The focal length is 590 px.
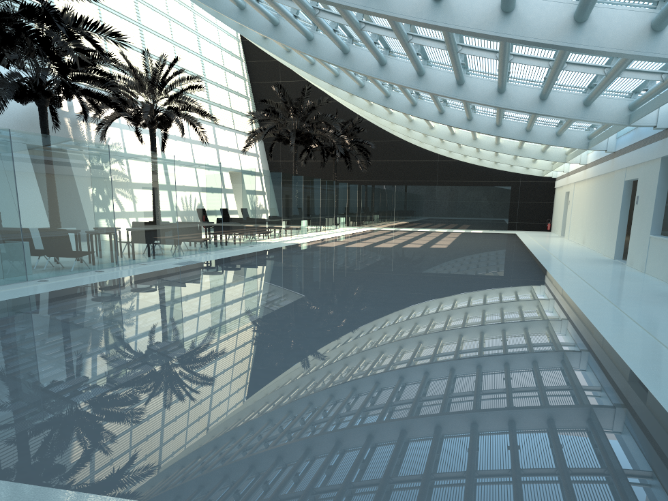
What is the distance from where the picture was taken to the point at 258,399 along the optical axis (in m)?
4.63

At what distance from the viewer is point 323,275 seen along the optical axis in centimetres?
1313

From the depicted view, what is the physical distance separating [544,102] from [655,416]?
37.0ft

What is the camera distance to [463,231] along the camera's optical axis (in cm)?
3709

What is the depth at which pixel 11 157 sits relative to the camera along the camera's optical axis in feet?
35.8

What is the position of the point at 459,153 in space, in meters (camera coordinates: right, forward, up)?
(6.61, 32.68, 5.01)

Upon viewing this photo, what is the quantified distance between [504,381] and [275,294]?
18.5 feet

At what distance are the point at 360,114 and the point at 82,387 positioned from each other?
120ft

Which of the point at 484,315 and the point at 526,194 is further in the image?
the point at 526,194

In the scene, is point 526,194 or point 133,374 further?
point 526,194

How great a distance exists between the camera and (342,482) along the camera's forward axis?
3.18m

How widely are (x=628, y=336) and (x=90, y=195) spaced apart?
10.7m

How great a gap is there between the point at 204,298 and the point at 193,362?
13.2ft

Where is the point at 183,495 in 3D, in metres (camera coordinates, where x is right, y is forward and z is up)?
(-0.81, 3.01, -1.30)

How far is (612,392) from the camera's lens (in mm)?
4942

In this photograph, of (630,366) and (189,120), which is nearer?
(630,366)

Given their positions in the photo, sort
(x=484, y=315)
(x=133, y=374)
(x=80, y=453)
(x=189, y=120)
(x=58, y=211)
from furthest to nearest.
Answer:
1. (x=189, y=120)
2. (x=58, y=211)
3. (x=484, y=315)
4. (x=133, y=374)
5. (x=80, y=453)

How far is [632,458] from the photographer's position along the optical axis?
358cm

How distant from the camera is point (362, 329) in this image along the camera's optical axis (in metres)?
7.44

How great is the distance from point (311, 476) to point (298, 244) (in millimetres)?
19992

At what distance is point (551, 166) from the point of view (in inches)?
1243

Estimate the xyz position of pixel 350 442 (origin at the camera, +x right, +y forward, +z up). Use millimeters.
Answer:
(106, 3770, -1255)

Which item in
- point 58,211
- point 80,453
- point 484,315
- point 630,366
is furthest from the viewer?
point 58,211
